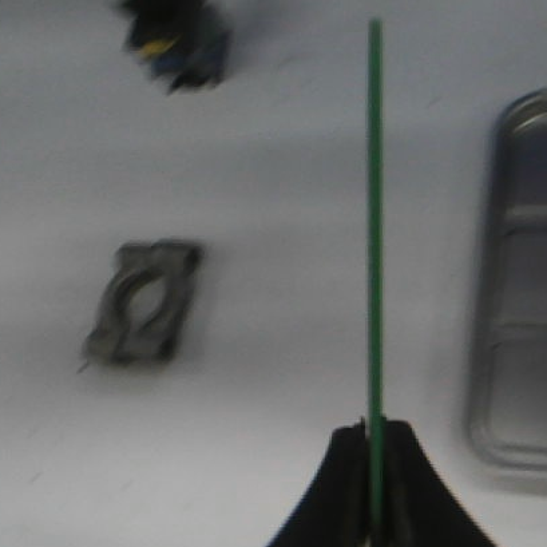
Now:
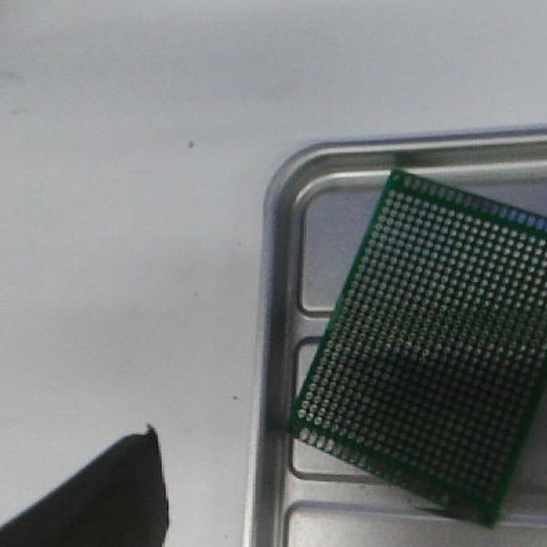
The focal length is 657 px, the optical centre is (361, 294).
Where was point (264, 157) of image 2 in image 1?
[486, 108]
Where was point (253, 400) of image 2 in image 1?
[473, 268]
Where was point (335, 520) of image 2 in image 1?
[533, 349]
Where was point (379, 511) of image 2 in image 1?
out of view
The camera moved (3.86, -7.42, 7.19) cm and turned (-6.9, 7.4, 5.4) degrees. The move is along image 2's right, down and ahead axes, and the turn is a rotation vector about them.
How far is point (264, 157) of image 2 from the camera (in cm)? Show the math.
Same point in image 1: (486, 108)
Lens distortion: small
Without the rotation = (486, 108) rotated by (6.9, -7.4, -5.4) degrees = (381, 15)
Disparity in y = 15 − 157 = -142 px
Pixels from centre = 15 − 294 = -279 px
Depth = (focal length × move down − pixels from centre × move ahead) ÷ disparity = (657 × (-7.42) − (-279) × 7.19) ÷ (-142) = (-4874.94 − (-2006.01)) ÷ (-142) = -2868.93 ÷ (-142) = 20.2 cm
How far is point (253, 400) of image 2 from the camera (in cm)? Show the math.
Same point in image 1: (473, 268)
Lens distortion: small
Without the rotation = (473, 268) rotated by (6.9, -7.4, -5.4) degrees = (381, 182)
Disparity in y = 182 − 400 = -218 px
Pixels from centre = 182 − 294 = -112 px
Depth = (focal length × move down − pixels from centre × move ahead) ÷ disparity = (657 × (-7.42) − (-112) × 7.19) ÷ (-218) = (-4874.94 − (-805.28)) ÷ (-218) = -4069.66 ÷ (-218) = 18.7 cm
